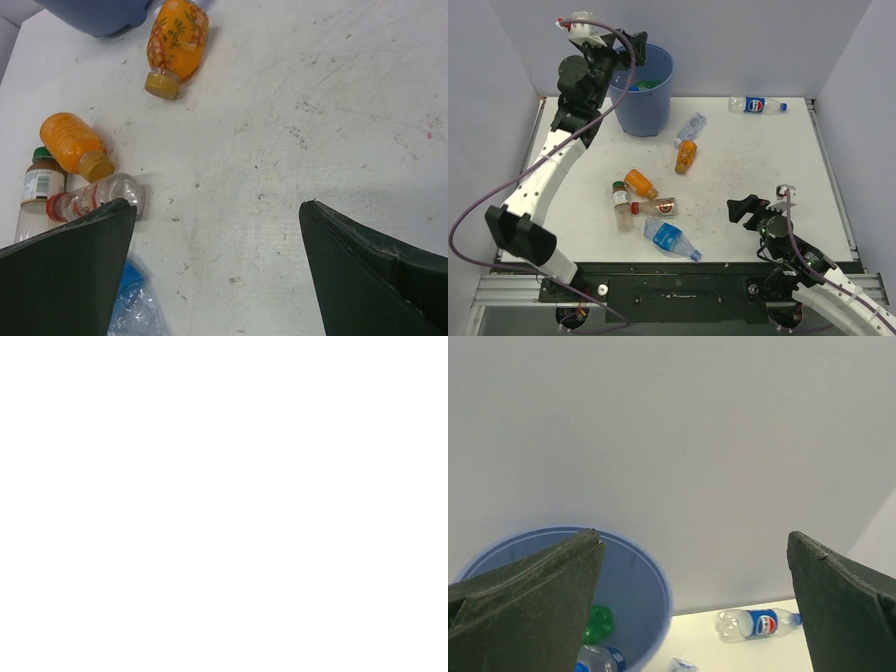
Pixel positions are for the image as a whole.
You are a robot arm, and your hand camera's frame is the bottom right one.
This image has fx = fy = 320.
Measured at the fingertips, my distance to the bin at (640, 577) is 34.3 centimeters.
